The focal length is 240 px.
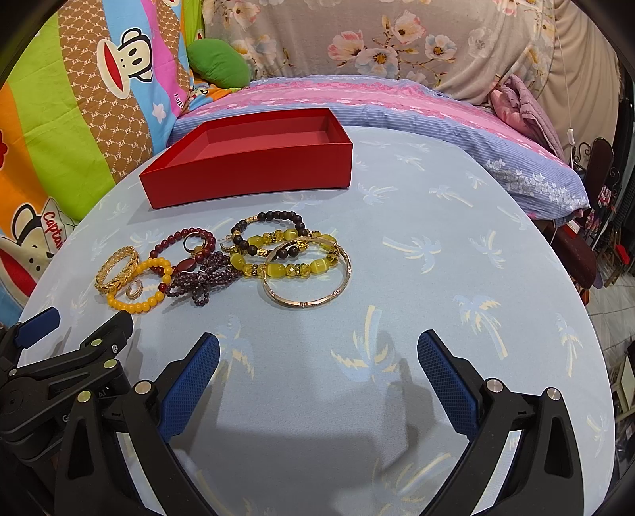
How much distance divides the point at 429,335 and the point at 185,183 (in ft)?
0.87

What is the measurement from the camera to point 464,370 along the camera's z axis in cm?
7.4

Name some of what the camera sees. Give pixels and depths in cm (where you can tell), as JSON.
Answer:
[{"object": "round table", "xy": [457, 310], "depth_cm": 15.0}, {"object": "thin gold bangle", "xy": [308, 284]}]

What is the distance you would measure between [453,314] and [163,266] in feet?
0.73

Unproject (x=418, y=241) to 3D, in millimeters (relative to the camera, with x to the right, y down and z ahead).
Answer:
(85, -22, 198)

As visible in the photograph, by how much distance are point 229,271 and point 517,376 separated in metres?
0.22

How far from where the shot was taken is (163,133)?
0.45 meters

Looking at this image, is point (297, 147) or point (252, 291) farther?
point (297, 147)

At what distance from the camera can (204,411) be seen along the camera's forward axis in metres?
0.11

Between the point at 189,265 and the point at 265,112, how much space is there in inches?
13.59

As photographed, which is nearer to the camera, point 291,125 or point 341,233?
point 341,233

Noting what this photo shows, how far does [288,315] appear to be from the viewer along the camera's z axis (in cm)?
15.4

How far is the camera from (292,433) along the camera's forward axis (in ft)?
0.34

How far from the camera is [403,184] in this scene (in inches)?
10.48

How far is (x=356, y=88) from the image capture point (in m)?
0.77

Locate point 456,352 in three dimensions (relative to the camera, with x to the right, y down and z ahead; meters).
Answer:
(0.086, 0.053, 0.129)

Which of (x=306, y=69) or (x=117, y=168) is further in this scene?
(x=306, y=69)

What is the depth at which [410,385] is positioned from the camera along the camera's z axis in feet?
0.39
